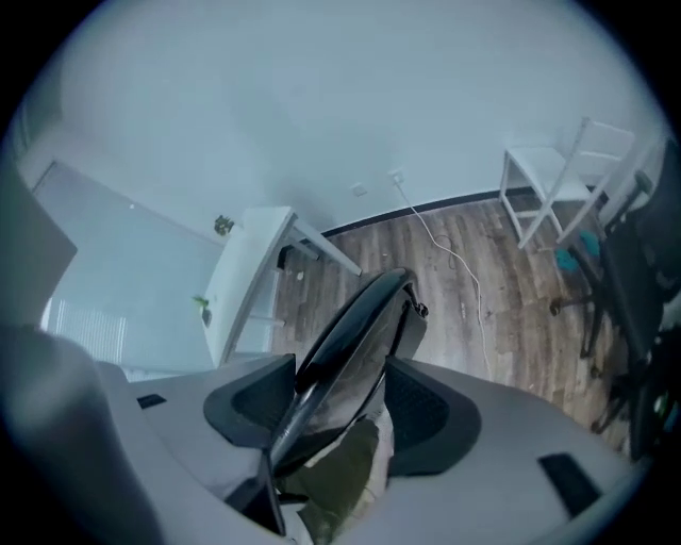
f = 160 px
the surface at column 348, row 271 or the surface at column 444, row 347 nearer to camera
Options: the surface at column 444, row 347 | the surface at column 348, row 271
the surface at column 444, row 347
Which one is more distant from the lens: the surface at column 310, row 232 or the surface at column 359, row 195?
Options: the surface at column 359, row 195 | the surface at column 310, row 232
the surface at column 359, row 195
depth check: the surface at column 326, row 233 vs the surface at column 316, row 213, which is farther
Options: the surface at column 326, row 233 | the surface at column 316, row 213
the surface at column 326, row 233
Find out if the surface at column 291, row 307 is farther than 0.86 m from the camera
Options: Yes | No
Yes
